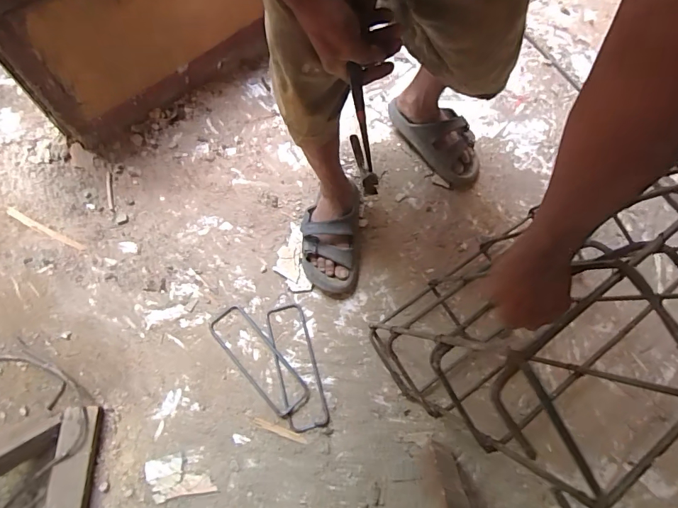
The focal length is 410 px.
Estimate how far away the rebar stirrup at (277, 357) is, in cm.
81.4
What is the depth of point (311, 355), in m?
0.804
